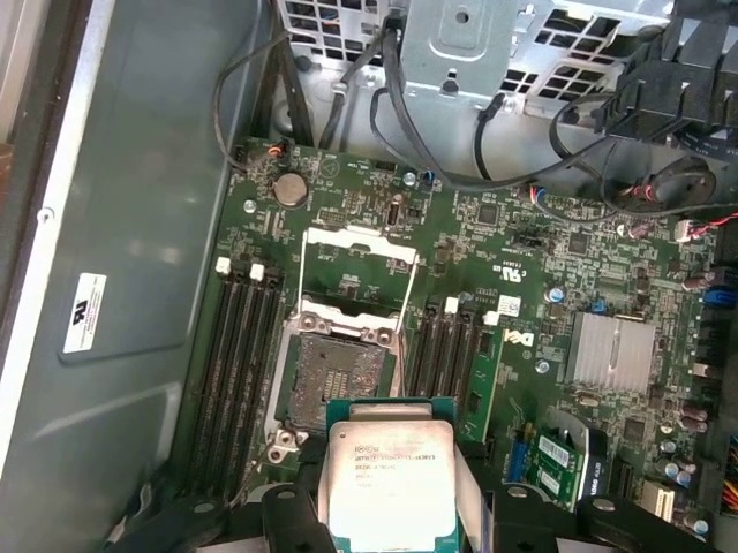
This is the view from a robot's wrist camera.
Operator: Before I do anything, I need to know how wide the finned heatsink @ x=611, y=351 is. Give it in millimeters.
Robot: Around 47 millimeters, I'd say.
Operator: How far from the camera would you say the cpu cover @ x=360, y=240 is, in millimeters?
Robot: That's 282 millimeters.
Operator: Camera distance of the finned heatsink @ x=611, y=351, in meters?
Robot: 0.267 meters.
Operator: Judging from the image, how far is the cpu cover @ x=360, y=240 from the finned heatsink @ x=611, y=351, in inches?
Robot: I get 6.4 inches.
